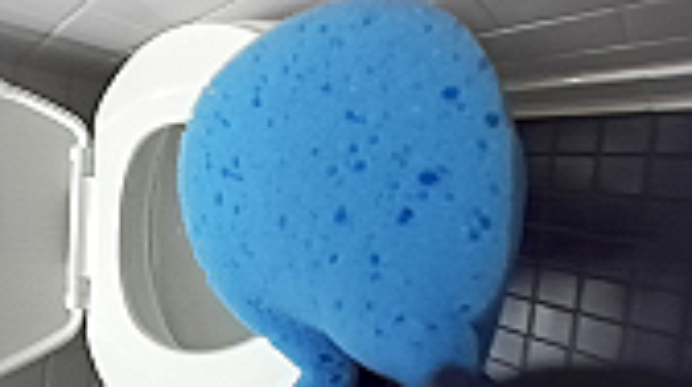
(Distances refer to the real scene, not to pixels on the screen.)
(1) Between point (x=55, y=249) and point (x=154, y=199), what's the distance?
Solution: ~13.9 cm
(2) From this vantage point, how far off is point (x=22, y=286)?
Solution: 43.0 cm from the camera.
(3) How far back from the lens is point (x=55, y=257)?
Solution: Roughly 45.0 cm from the viewpoint.
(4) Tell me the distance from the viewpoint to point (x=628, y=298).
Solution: 44.0 cm, roughly.
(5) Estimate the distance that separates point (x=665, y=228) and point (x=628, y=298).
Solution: Best guess: 9.5 cm.
